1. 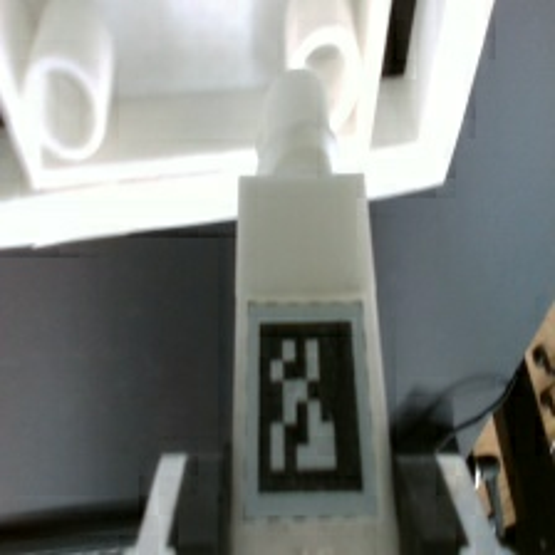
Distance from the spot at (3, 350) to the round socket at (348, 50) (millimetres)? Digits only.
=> 291
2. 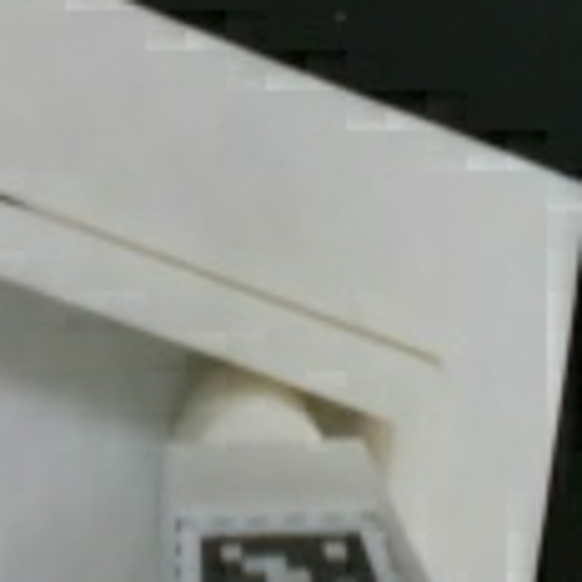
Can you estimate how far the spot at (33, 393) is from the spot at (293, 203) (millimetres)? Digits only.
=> 57
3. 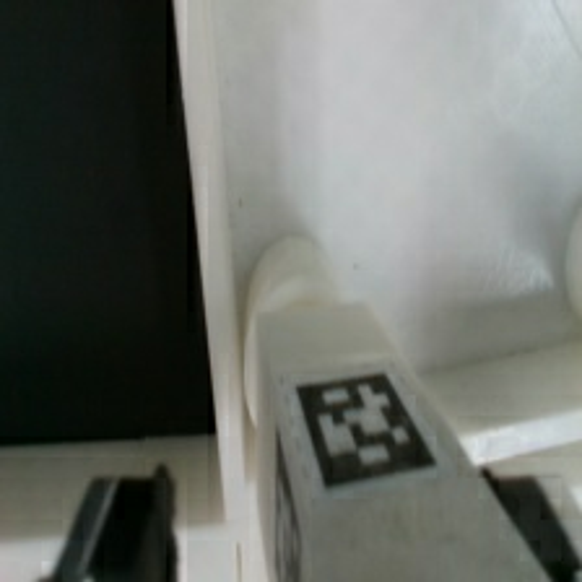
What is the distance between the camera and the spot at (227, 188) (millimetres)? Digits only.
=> 131
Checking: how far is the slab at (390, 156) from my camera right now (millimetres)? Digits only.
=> 134
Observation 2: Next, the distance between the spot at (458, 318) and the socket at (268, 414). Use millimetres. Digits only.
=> 32
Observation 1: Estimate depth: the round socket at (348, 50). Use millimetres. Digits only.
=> 171
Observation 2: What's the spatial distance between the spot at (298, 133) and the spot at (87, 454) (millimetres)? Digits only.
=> 57
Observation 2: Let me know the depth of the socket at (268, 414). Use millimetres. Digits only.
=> 132
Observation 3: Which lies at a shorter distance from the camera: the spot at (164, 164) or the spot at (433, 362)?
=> spot at (164, 164)
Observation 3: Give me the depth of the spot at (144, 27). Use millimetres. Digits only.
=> 120
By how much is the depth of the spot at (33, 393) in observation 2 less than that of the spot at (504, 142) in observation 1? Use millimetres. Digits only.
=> 96
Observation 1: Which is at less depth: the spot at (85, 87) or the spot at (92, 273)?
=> spot at (85, 87)
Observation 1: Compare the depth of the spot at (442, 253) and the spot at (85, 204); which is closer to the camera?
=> spot at (85, 204)
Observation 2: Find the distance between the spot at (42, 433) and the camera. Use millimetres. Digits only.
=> 149
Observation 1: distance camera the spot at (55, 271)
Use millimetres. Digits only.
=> 266
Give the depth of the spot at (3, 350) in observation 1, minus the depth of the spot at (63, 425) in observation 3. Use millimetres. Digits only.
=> 162
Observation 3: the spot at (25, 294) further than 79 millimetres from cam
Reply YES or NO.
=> YES
